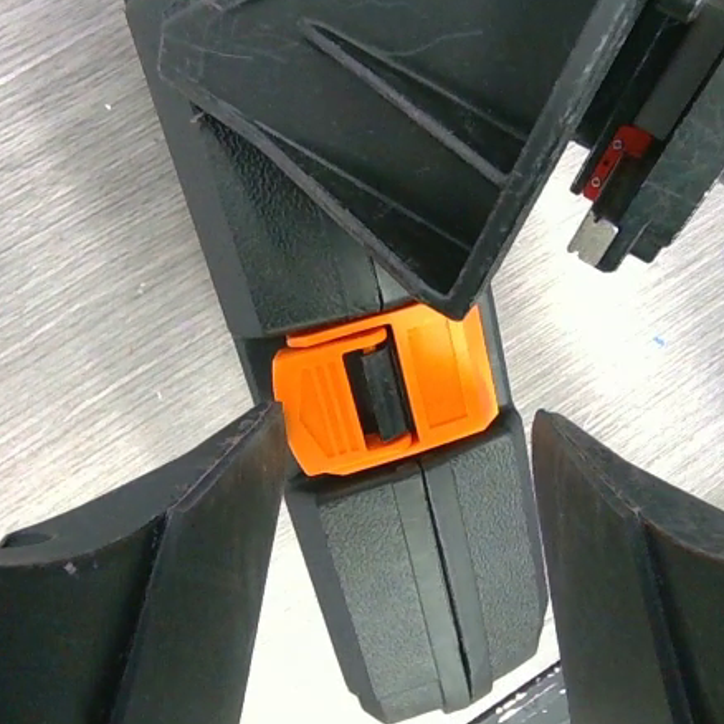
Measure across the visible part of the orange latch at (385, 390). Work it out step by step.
Physical size ≈ 3.5 cm
Edge pixels: (367, 318), (403, 457)
Size in pixels = sqrt((403 - 367)^2 + (457 - 318)^2) = 144 px
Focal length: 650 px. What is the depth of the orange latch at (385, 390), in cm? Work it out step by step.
Depth = focal length * physical size / size in pixels = 650 * 3.5 / 144 = 15.8 cm
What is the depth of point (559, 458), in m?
0.116
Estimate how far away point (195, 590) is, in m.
0.085
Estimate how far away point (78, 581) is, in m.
0.056
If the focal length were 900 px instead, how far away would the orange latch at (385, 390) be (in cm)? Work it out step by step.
Depth = focal length * physical size / size in pixels = 900 * 3.5 / 144 = 21.9 cm
